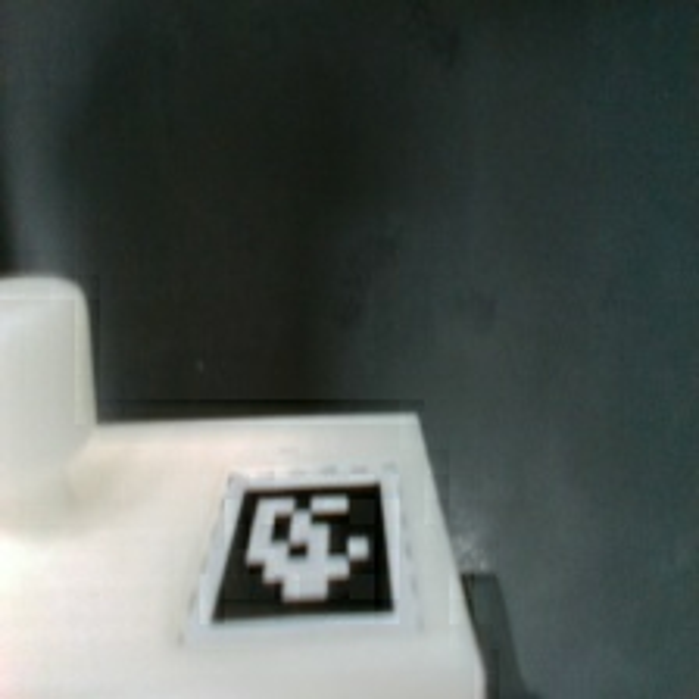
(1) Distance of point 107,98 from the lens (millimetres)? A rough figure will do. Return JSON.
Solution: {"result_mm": 120}
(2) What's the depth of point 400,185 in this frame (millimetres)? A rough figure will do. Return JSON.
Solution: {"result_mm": 125}
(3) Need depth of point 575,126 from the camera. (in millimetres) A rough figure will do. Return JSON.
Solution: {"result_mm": 124}
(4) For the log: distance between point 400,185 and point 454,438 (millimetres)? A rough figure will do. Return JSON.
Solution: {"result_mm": 43}
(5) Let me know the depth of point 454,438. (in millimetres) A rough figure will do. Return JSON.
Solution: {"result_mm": 138}
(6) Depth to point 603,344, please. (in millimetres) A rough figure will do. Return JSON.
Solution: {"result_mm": 134}
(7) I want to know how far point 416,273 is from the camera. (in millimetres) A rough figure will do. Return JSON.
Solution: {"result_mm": 129}
